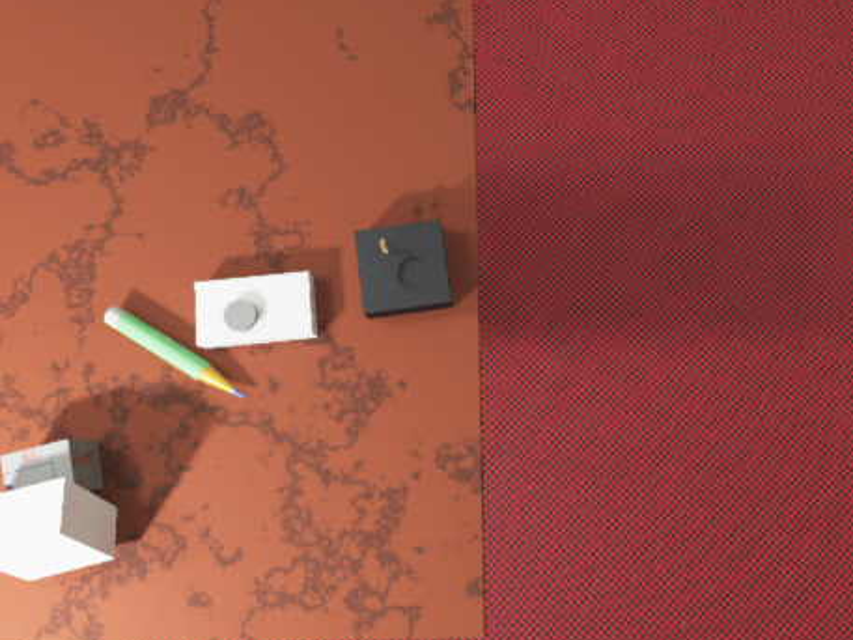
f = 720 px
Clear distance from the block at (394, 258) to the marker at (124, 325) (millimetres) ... 129
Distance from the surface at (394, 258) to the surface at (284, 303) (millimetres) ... 107
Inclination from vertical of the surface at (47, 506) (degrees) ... 67
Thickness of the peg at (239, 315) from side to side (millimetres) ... 29
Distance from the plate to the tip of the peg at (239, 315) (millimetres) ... 7
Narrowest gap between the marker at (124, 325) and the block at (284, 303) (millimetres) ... 9
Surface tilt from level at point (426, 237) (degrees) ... 0
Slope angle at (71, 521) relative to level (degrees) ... 90
